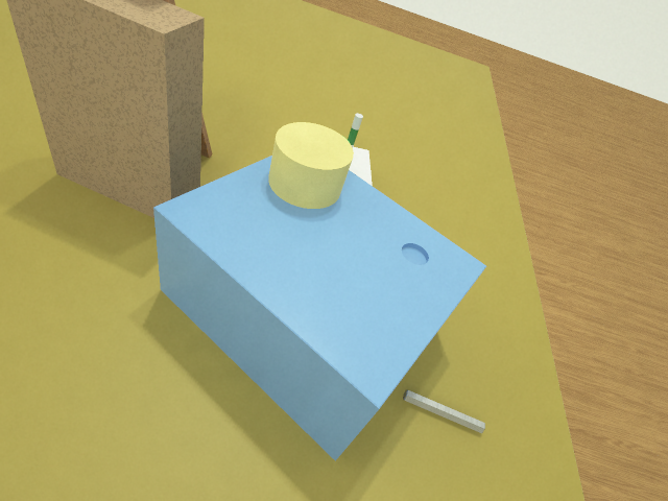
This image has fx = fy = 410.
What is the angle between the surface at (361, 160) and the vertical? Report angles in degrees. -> 90
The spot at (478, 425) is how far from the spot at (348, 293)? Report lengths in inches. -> 5.0
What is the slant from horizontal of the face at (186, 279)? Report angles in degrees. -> 90
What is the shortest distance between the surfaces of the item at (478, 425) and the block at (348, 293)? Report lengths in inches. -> 0.3
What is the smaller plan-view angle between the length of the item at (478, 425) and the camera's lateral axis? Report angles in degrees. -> 18
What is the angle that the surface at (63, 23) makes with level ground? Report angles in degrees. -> 90
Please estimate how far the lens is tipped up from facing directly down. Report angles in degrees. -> 45
